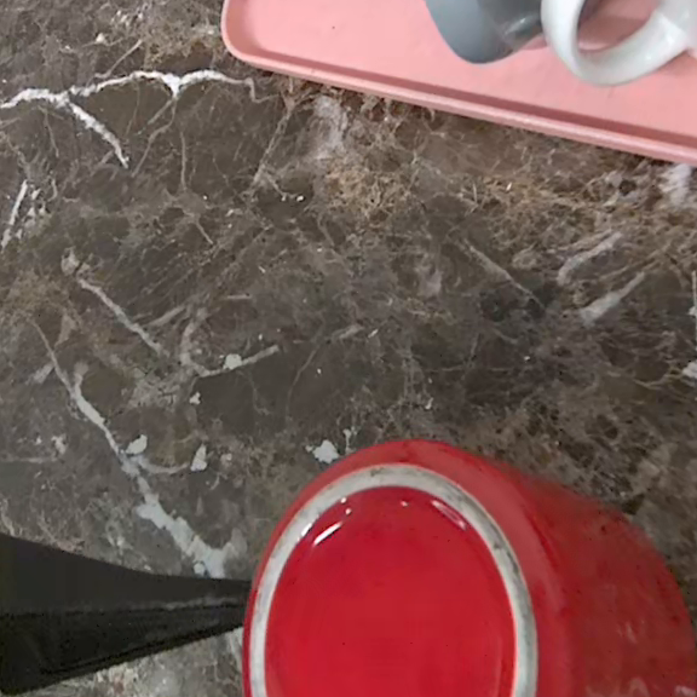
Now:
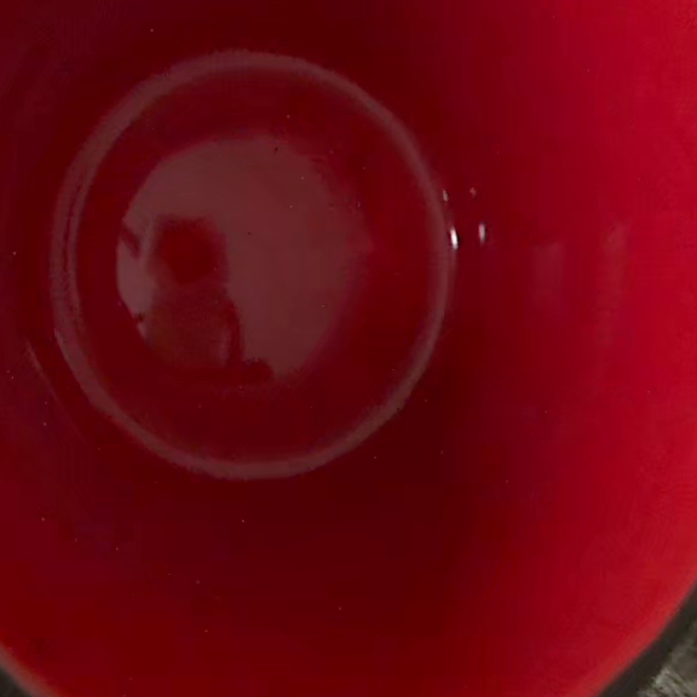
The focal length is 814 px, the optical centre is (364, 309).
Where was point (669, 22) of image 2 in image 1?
moved
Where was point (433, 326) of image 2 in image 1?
out of view
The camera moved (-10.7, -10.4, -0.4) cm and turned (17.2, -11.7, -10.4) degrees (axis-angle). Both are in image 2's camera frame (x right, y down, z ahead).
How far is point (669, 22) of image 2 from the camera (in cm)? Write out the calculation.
Match in image 1: it moved, so can't triangulate
Depth by eye ~ 8.5 cm
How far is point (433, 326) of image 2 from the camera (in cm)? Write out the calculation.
Match in image 1: out of view, so can't triangulate
Depth by eye ~ 14.2 cm
